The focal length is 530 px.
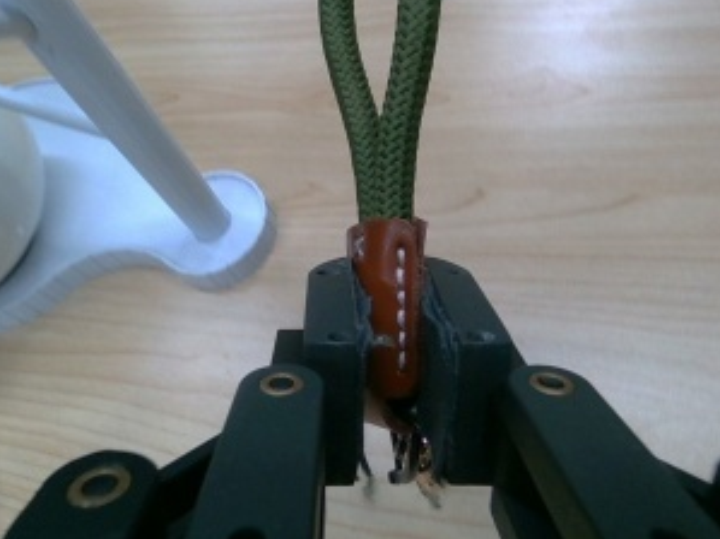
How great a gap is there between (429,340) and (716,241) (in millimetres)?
188

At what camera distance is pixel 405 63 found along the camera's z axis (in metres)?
0.09

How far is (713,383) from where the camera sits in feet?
0.63

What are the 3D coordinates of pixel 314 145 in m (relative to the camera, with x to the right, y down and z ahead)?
(-0.025, -0.066, 0.279)

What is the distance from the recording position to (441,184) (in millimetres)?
253

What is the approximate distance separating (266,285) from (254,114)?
0.362ft

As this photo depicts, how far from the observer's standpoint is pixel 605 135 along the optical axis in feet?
0.81

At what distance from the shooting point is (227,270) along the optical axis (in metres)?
0.24

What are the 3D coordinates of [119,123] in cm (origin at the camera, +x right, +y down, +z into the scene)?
(-8.4, -5.1, 18.0)

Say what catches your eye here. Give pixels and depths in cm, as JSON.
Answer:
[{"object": "brown leather sleeve", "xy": [388, 301], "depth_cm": 8.9}]

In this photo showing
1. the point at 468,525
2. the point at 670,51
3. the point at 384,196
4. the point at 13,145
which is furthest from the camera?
the point at 670,51

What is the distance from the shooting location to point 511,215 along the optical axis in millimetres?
239

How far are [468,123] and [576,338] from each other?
4.70 inches

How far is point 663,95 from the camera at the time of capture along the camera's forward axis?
25.2cm

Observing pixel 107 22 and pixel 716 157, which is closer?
pixel 716 157

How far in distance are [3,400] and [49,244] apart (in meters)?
0.08

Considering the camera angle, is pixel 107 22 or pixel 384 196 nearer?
pixel 384 196

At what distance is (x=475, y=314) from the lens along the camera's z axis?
8.3 cm
